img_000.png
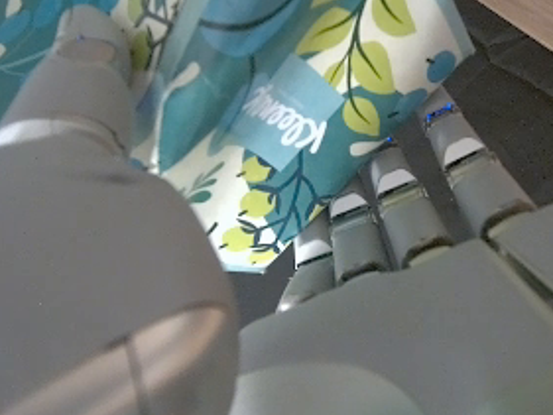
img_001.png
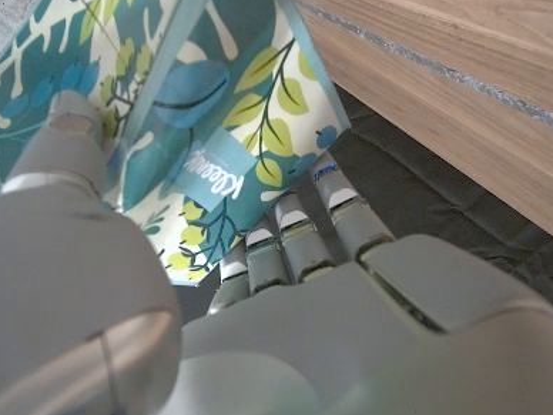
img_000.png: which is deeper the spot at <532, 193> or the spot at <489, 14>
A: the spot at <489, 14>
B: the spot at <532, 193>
A: the spot at <489, 14>
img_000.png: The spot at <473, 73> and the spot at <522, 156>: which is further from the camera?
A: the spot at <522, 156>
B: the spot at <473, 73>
B: the spot at <473, 73>
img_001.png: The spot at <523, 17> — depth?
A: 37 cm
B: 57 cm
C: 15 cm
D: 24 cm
D: 24 cm
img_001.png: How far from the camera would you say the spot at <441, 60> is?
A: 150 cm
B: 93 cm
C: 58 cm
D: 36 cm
D: 36 cm
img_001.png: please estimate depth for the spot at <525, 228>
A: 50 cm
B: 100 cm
A: 50 cm
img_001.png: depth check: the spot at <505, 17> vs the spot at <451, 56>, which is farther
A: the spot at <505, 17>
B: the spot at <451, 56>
B: the spot at <451, 56>
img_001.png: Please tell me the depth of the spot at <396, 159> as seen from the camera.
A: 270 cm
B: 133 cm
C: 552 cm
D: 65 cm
D: 65 cm
